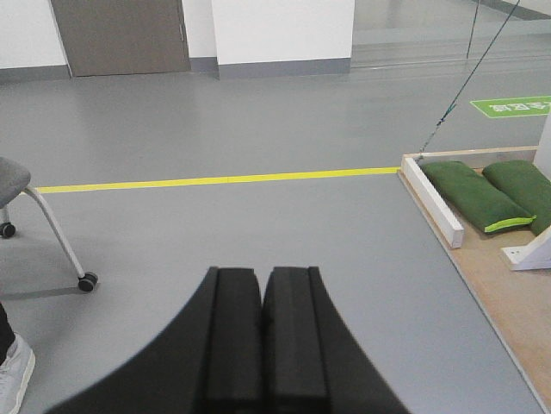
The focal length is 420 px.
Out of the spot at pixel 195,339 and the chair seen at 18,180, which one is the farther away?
The chair seen at 18,180, I'd say.
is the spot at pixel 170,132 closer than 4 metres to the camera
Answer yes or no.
Yes.
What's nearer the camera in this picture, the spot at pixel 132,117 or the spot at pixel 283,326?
The spot at pixel 283,326, I think.
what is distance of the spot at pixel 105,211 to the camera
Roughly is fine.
I'd estimate 1.8 metres.
